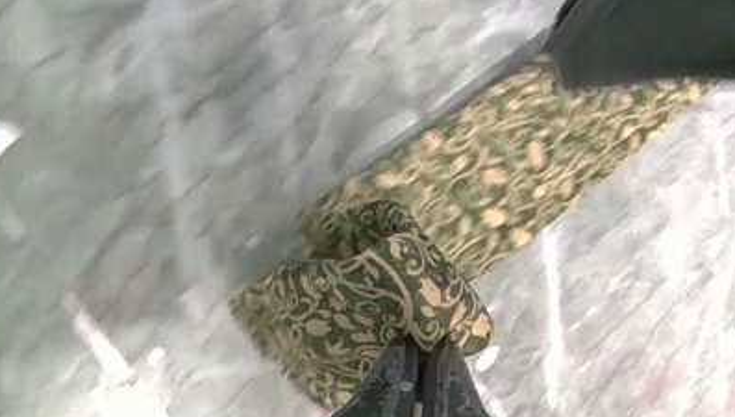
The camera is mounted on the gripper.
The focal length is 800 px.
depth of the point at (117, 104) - 0.192 m
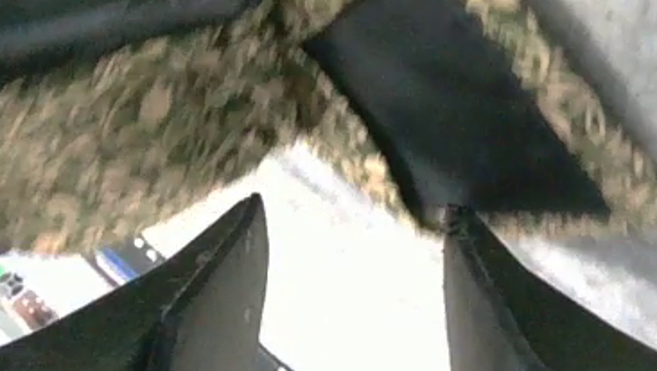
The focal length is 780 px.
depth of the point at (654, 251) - 0.129 m
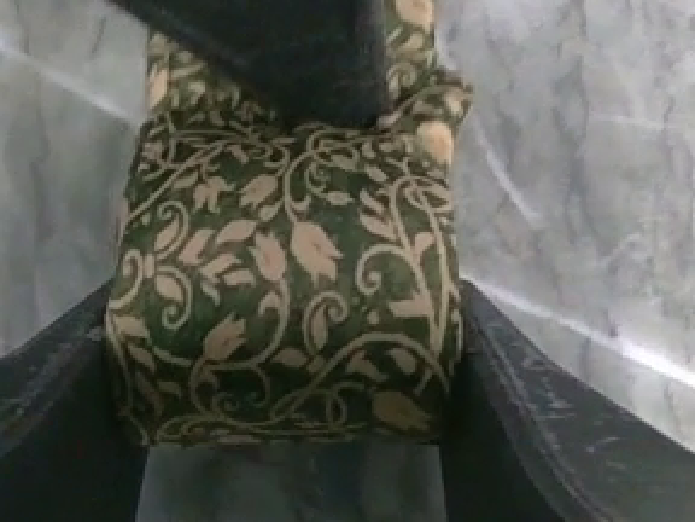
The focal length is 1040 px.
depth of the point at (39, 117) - 0.161 m
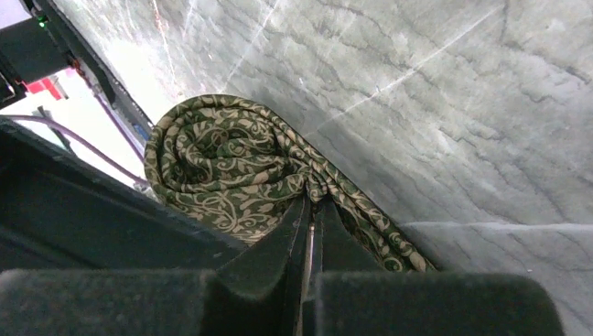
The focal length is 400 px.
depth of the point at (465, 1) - 0.062 m
